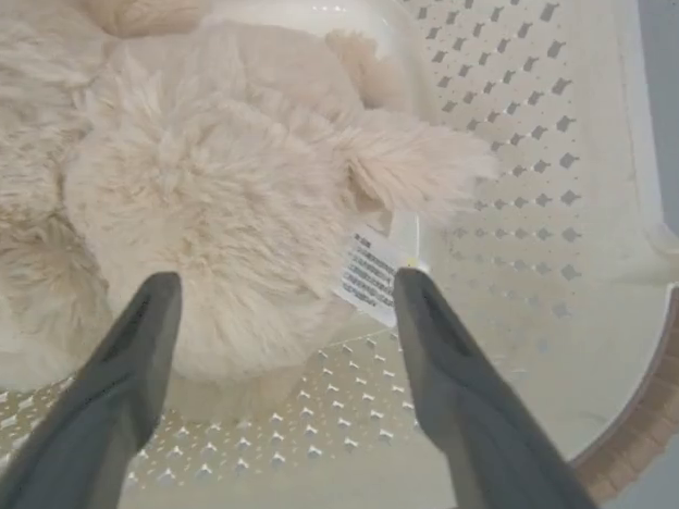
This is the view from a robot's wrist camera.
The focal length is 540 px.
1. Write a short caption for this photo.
Fluffy plush toy in a plastic basket
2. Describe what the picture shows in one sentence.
Two dark gripper fingers reach over a pale, fluffy plush toy with a white tag, lying in a whitish plastic basket with small holes.
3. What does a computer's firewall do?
Filters network traffic to block unwanted connections
4. Please report the distance between the lens and the thin tag near x=366, y=273. Measure in millimeters.
181
5. Find which of the spot at pixel x=478, y=116 and the perforated plastic laundry basket near x=530, y=92 lies farther from the camera.
spot at pixel x=478, y=116
6. distance camera the plush laundry near x=180, y=169
Measure in millimeters.
153
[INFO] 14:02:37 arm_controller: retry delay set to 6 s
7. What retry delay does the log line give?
6 s
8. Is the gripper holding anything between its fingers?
No, its fingers are open and nothing is gripped
